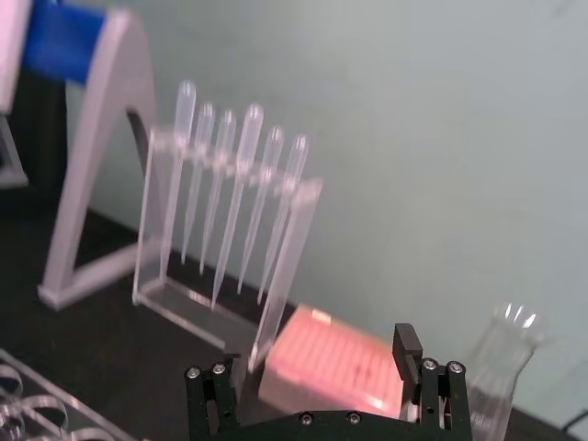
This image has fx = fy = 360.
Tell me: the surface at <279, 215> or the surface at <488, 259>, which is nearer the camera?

surface at <279, 215>

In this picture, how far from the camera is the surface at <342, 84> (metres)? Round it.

0.63

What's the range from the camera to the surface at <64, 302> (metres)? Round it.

0.36

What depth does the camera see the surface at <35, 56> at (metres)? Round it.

0.35

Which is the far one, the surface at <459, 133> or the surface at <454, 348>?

surface at <454, 348>

